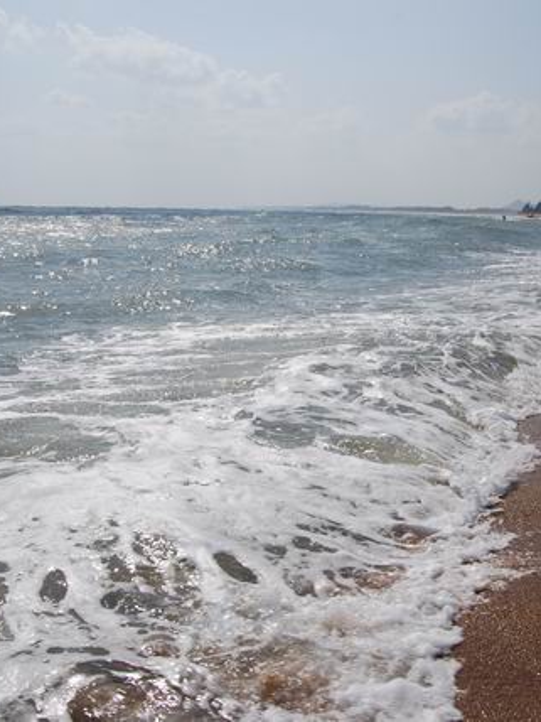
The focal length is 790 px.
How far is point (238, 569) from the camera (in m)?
3.514
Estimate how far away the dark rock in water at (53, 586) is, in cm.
331.8
